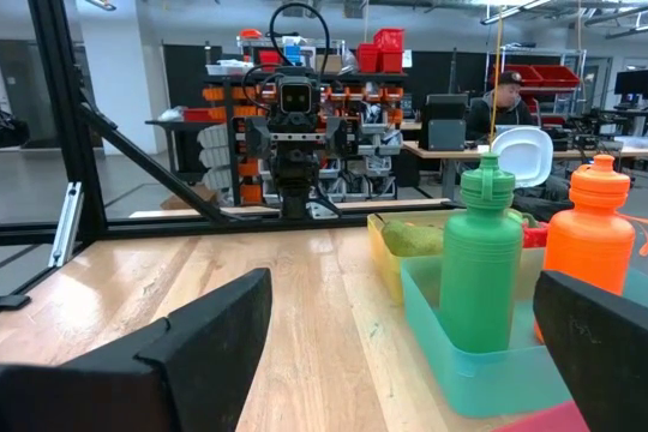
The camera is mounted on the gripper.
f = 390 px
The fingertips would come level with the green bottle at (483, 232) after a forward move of 21.7cm.
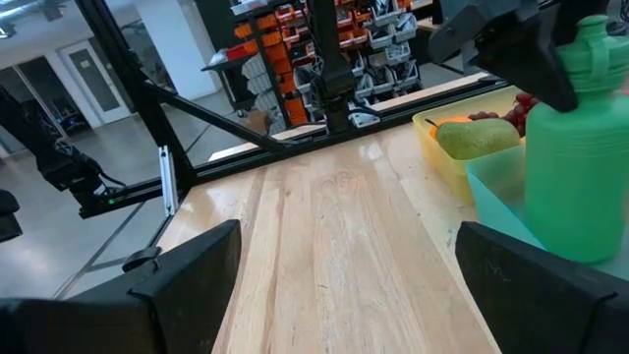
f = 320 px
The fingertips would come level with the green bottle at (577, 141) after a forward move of 12.4cm.
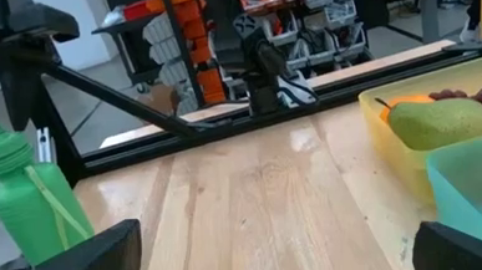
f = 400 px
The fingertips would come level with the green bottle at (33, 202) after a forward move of 25.3cm.
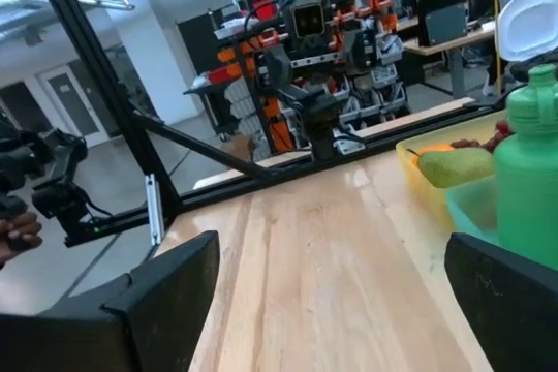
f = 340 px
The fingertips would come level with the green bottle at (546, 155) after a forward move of 15.3cm.
